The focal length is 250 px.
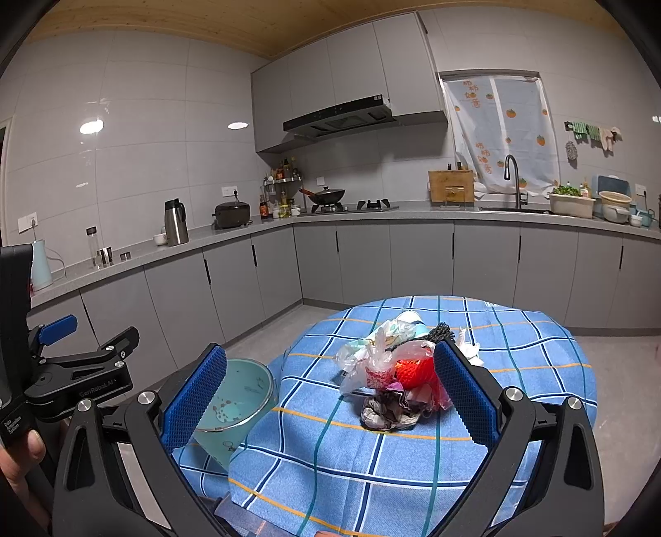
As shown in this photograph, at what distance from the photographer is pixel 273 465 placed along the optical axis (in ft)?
0.966

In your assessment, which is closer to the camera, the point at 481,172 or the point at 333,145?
the point at 481,172

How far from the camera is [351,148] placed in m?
2.153

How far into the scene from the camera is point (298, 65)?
5.851 feet

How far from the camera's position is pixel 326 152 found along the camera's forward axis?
90.37 inches

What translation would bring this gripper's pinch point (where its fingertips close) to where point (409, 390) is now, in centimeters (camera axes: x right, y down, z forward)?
(11.3, 13.0, 18.6)

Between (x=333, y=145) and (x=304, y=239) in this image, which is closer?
(x=304, y=239)

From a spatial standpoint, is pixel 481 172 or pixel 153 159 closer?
pixel 153 159

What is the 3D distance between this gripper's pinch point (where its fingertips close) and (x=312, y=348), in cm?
41.3

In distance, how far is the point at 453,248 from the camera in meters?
1.426

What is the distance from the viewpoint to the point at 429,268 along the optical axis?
154.9 centimetres

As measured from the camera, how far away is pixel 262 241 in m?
1.791

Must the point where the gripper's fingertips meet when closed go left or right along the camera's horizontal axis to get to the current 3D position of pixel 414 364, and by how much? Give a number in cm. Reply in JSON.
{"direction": "right", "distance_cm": 11.5}

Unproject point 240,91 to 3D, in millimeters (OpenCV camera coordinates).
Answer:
(-876, -1820, 2007)

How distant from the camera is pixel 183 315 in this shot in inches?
51.06

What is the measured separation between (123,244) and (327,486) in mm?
1894

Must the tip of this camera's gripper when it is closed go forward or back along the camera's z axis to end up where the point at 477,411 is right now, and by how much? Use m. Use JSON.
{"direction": "back", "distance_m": 0.060}

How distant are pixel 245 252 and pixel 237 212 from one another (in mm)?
362

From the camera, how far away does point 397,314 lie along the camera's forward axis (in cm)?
62.7

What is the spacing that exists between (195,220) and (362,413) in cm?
202.7

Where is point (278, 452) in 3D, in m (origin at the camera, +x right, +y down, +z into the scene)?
(-0.075, 0.276, 0.314)

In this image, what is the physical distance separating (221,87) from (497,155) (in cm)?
252.6

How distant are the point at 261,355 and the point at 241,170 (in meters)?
1.680

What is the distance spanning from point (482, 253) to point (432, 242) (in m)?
0.331

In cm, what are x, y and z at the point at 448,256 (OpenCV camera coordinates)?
(74.9, -9.3, 146.0)

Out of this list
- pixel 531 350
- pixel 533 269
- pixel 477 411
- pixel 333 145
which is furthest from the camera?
pixel 333 145

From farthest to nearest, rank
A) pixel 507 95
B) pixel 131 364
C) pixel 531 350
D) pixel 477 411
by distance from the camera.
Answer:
pixel 507 95
pixel 131 364
pixel 531 350
pixel 477 411
